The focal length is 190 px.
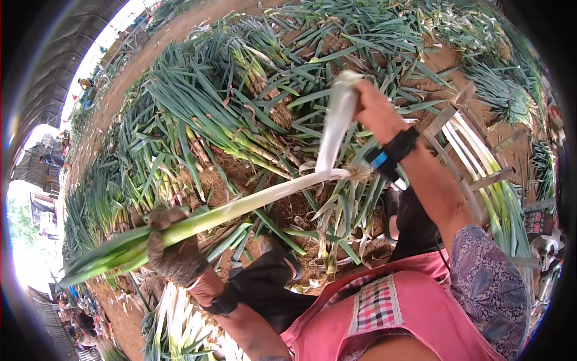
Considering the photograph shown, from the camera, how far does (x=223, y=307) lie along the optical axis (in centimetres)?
23.5

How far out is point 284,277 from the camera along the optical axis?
52.6cm

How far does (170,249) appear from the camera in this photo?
0.22 meters

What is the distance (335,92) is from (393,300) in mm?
359

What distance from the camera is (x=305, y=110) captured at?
2.718 feet

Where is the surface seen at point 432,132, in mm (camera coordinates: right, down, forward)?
(511, -198, 496)

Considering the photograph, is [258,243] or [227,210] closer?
[227,210]

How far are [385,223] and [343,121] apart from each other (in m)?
0.52

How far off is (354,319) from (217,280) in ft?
0.71

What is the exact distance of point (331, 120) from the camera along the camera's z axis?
32.3 cm

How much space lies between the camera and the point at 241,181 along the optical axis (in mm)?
823

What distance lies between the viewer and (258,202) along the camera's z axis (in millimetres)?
286

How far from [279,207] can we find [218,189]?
327mm

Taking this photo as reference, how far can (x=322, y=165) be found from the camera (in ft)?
1.13

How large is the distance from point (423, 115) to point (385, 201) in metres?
0.50

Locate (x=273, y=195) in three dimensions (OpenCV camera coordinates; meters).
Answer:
(-0.027, 0.012, 0.304)

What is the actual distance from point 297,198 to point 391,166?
488 mm

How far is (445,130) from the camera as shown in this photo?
465 mm

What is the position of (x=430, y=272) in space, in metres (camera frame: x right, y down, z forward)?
(0.293, 0.176, 0.273)
